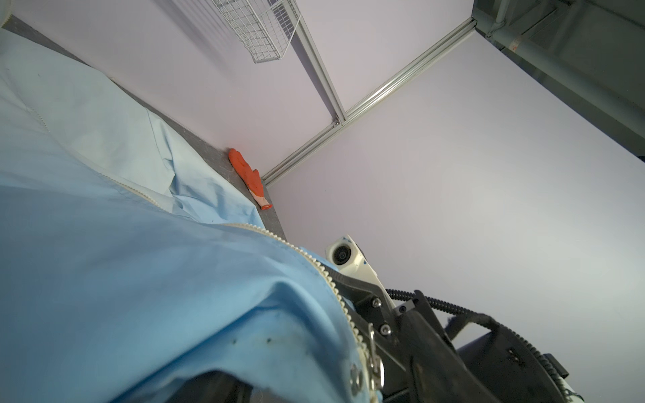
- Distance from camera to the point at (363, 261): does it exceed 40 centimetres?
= no
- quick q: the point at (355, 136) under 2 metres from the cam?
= yes
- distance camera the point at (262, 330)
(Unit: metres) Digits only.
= 0.071
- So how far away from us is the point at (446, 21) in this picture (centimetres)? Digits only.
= 76.8
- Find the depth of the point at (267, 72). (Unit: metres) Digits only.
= 0.627
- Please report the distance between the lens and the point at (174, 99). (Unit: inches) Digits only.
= 22.2
